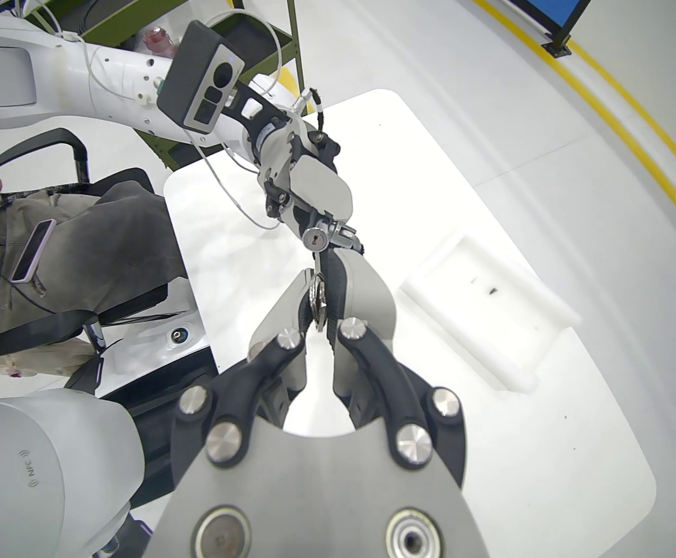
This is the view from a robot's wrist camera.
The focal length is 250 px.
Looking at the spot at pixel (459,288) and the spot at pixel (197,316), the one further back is the spot at pixel (197,316).
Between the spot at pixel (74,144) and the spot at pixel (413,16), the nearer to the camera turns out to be the spot at pixel (74,144).
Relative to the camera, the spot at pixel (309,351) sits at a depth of 44.4 cm.
